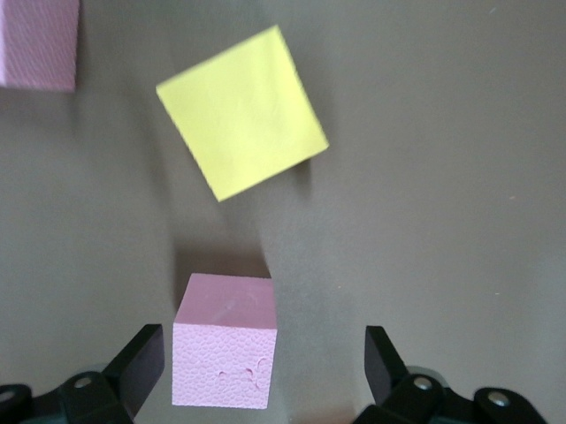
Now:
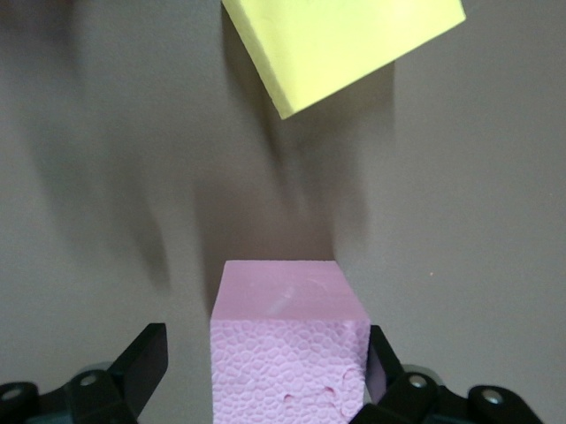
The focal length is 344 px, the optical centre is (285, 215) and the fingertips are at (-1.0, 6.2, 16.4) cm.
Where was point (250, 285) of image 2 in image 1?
[205, 297]
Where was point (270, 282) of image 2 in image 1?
[219, 295]
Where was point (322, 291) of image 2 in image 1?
[253, 304]
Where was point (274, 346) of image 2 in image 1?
[214, 341]
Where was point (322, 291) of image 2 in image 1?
[253, 305]
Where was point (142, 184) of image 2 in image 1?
[133, 225]
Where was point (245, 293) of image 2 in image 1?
[200, 303]
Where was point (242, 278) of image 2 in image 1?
[200, 291]
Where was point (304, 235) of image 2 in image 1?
[248, 258]
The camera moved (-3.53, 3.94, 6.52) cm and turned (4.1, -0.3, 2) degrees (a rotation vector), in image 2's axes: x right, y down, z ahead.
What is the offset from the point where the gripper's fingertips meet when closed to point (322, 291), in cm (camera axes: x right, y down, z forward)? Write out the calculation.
In image 1: (253, 304)
Lens distortion: small
Corrected for the turn = (253, 304) rotated by (-4.1, 0.3, -2) degrees = (258, 332)
Shift in x = 258 - 322 = -64 px
Pixels from centre = 258 - 285 = -27 px
Depth = (focal length · move right - pixels from centre · move ahead) / shift = (344 · (-3.53) - (-27) · 6.52) / (-64) = (-1214.32 - (-176.04)) / (-64) = -1038.28 / (-64) = 16.2 cm
Right of the camera = (x - centre x) · depth / focal length = (322 - 285) · 16.2 / 344 = 1.7 cm
Down from the camera = (y - centre y) · depth / focal length = (291 - 215) · 16.2 / 344 = 3.6 cm
From the fingertips = (right, down, depth) - fingertips = (1.7, 3.6, 16.2) - (-1.0, 6.2, 16.4) = (2.7, -2.6, -0.2) cm
Would closing now pinch that exact spot? no
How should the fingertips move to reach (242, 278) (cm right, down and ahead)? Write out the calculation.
In image 1: (200, 291)
Lens distortion: small
Corrected for the turn = (200, 291) rotated by (-4.1, 0.3, -2) degrees = (203, 320)
Shift in y = 320 - 278 = 42 px
Pixels from centre = 320 - 215 = 105 px
Depth = (focal length · move down - pixels from centre · move ahead) / shift = (344 · 3.94 - 105 · 6.52) / 42 = (1355.36 - 684.6) / 42 = 670.76 / 42 = 16.0 cm
Right of the camera = (x - centre x) · depth / focal length = (242 - 285) · 16.0 / 344 = -2.0 cm
Down from the camera = (y - centre y) · depth / focal length = (278 - 215) · 16.0 / 344 = 2.9 cm
From the fingertips = (right, down, depth) - fingertips = (-2.0, 2.9, 16.0) - (-1.0, 6.2, 16.4) = (-1.0, -3.3, -0.4) cm
Would closing now pinch that exact spot? no
